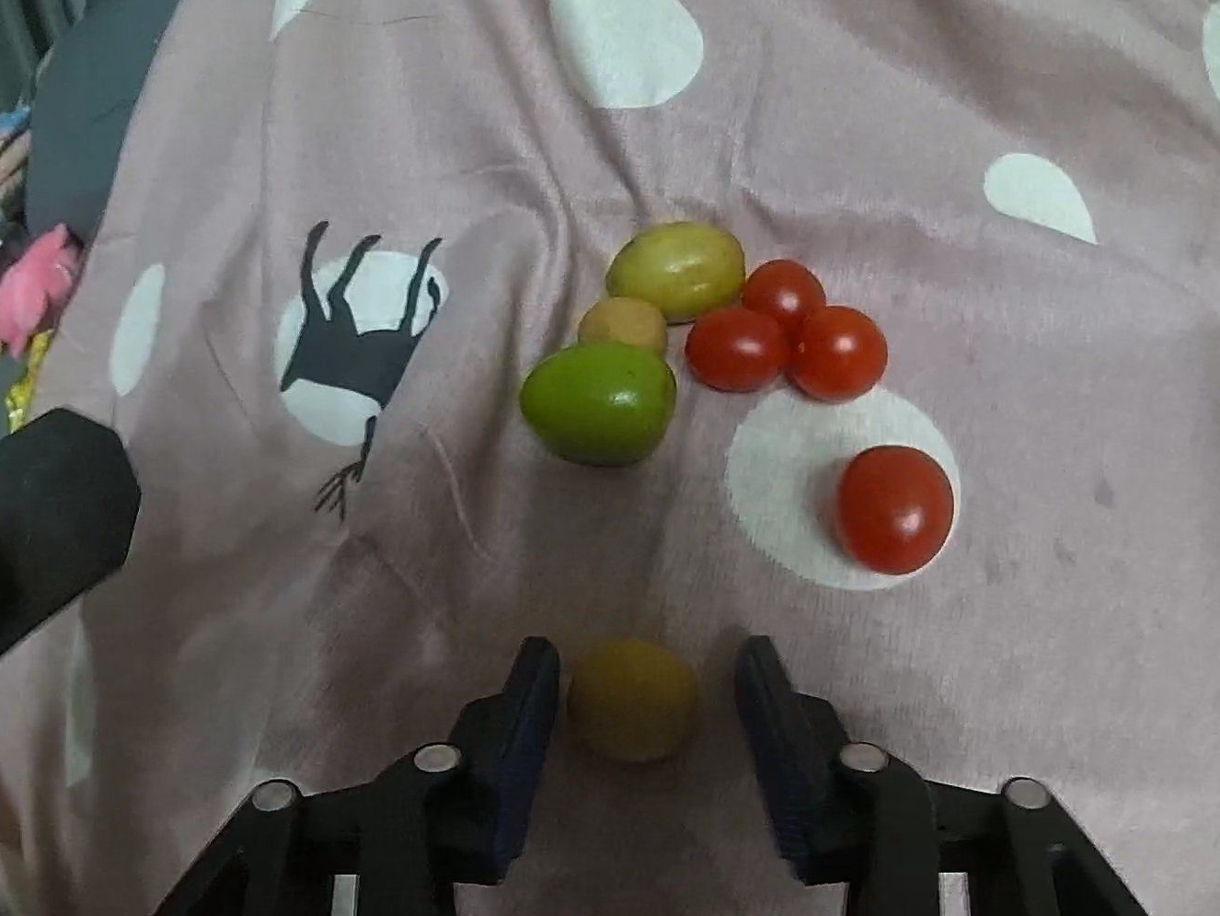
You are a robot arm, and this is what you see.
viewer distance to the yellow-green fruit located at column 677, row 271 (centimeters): 16.7
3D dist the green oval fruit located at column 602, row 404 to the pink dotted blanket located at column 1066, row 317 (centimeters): 17.2
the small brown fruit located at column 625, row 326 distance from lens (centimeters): 16.0
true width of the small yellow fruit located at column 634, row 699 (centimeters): 2.7
